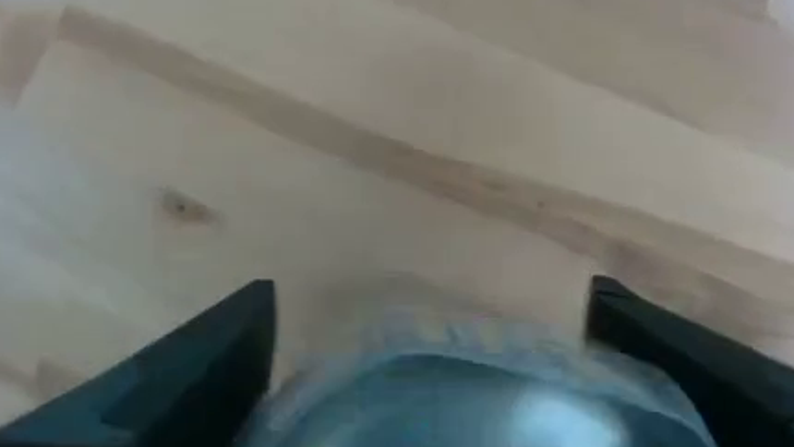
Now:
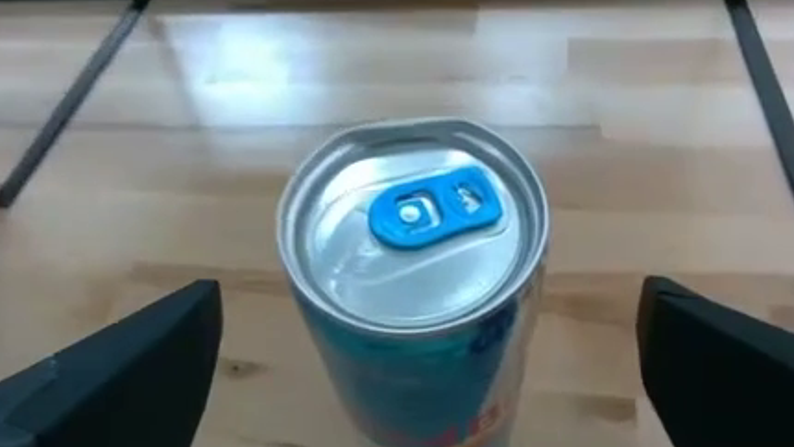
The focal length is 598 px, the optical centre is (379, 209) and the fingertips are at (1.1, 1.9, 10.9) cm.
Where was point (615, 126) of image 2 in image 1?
[792, 0]
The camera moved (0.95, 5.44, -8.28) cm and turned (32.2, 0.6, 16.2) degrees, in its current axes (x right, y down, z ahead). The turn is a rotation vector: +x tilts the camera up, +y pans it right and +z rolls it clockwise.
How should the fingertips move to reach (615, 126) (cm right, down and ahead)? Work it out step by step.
Same point in image 1: (792, 0)
Lens distortion: small
With the camera's turn undone = (792, 0) rotated by (-32.2, -0.6, -16.2) degrees = (729, 244)
Shift in y = 244 - 126 = 118 px
Pixels from centre = 244 - 209 = 35 px
Depth = (focal length · move down - pixels from centre · move ahead) / shift = (598 · 5.44 - 35 · (-8.28)) / 118 = (3253.12 - (-289.8)) / 118 = 3542.92 / 118 = 30.0 cm
Right of the camera = (x - centre x) · depth / focal length = (615 - 379) · 30.0 / 598 = 11.8 cm
Down from the camera = (y - centre y) · depth / focal length = (126 - 209) · 30.0 / 598 = -4.2 cm
From the fingertips = (right, down, depth) - fingertips = (11.8, -4.2, 30.0) - (1.1, 1.9, 10.9) = (10.7, -6.1, 19.1) cm
If I closed now, would that point be between the fingertips? no
